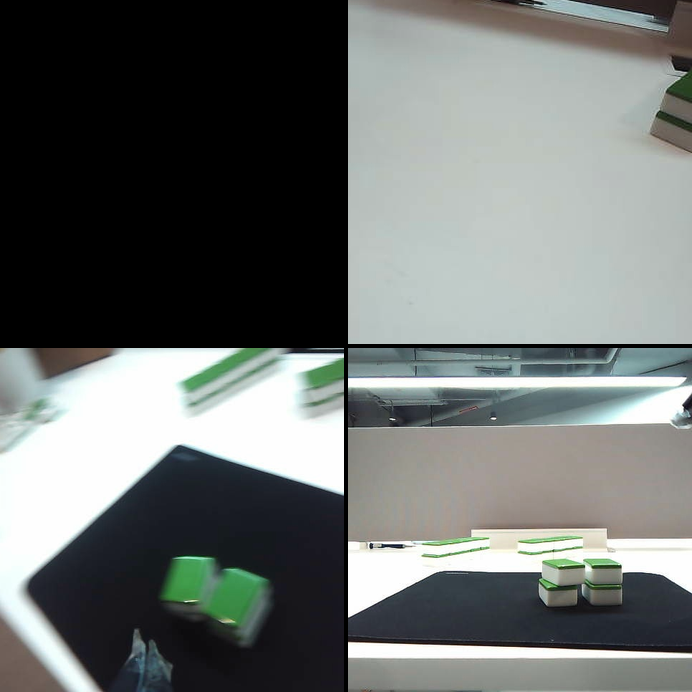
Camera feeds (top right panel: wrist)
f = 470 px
From this vantage point, how far off is the point at 465,296?
(A) 1.754 m (B) 0.481 m (C) 0.252 m (D) 0.918 m
C
The point at 449,235 and the point at 355,155: which is further from the camera?
(A) the point at 449,235 (B) the point at 355,155
B
Compute the depth of the point at 356,249 in camera coordinates.
(A) 0.266 m (B) 0.181 m
A
Estimate how far the point at 389,258 lies from the point at 666,78 in the physical scene.
(A) 0.869 m (B) 0.190 m (C) 0.407 m
C
Please compute the straight-line distance between the point at 355,155 and the point at 449,235.
(A) 0.149 m (B) 0.104 m (C) 0.214 m (D) 0.308 m
B
Is the point at 389,258 or is the point at 415,160 the farther one from the camera?
(A) the point at 389,258 (B) the point at 415,160
B
How far back from the lens is the point at 666,78?
(A) 0.553 m (B) 0.388 m
A
Report the point-to-point distance between the point at 356,249 and the point at 465,296.
(A) 0.040 m (B) 0.121 m (C) 0.070 m (D) 0.209 m
C
